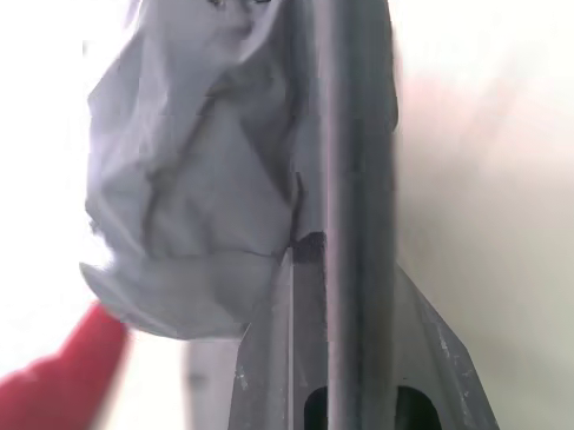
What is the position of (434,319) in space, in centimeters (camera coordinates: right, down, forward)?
(2.3, 1.6, 7.1)

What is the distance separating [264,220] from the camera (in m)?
0.096

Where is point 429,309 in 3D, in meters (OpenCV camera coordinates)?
(0.023, 0.015, 0.074)

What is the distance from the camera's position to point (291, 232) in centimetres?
9.6

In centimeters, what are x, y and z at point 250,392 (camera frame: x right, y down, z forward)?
(-0.5, 2.3, 6.1)

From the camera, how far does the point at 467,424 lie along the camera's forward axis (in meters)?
0.059

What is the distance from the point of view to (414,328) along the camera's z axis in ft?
0.221

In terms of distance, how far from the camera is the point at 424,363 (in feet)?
0.211

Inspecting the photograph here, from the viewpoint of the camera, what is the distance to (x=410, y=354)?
0.214ft

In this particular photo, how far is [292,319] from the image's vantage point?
0.228ft

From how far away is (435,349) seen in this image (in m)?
0.066

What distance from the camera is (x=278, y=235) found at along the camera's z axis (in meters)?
0.096
